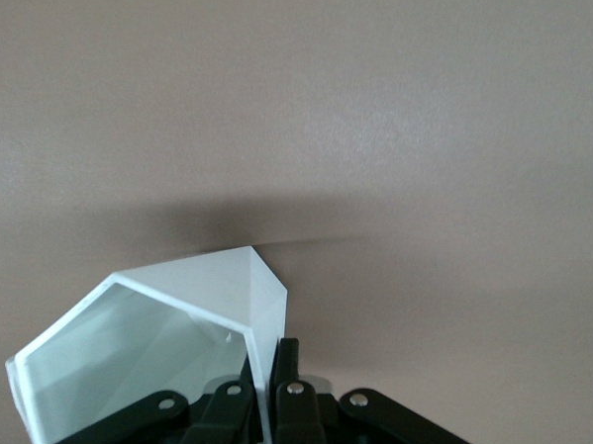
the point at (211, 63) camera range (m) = 0.197
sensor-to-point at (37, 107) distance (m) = 0.206
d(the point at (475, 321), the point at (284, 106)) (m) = 0.156
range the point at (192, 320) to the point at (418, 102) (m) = 0.163
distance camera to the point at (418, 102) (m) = 0.194
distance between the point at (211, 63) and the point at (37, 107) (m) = 0.098
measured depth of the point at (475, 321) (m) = 0.210
